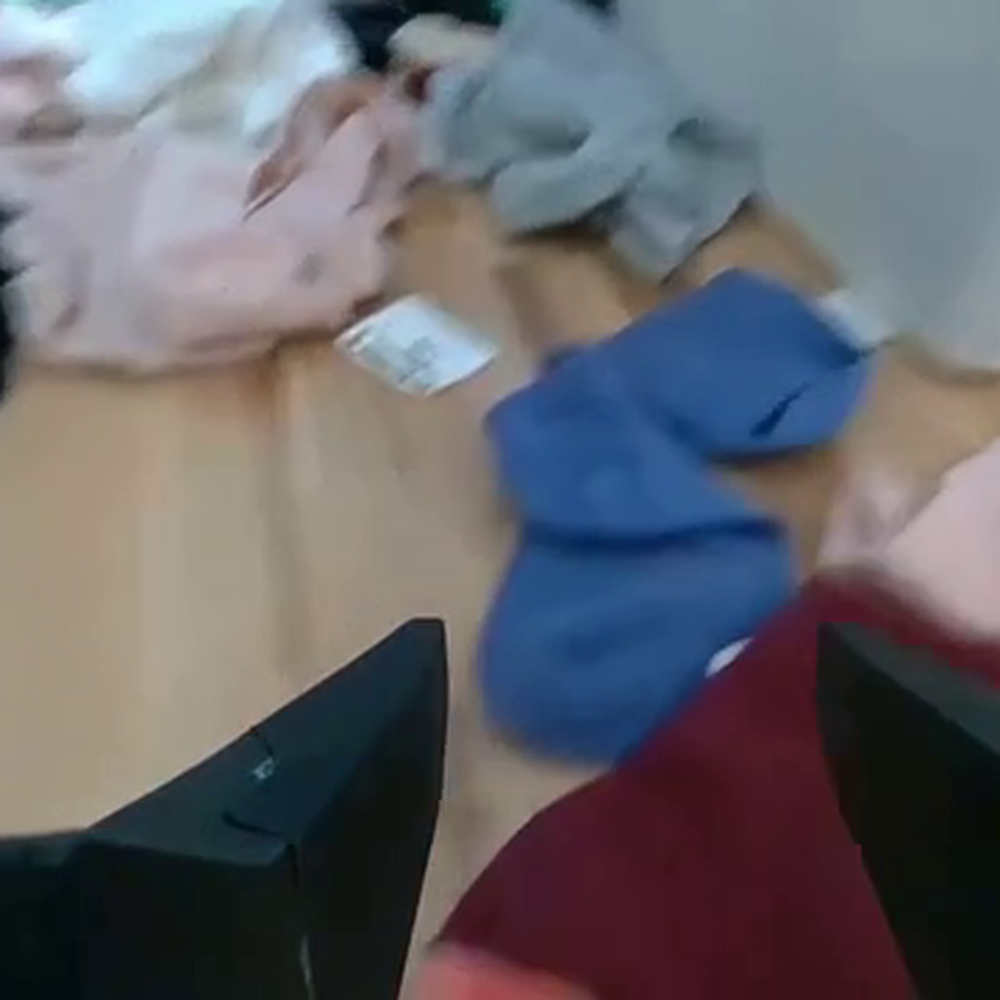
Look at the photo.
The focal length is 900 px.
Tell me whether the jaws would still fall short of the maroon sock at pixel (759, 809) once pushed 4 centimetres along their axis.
Yes.

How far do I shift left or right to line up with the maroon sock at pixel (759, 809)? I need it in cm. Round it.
right 3

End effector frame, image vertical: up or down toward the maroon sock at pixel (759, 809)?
down

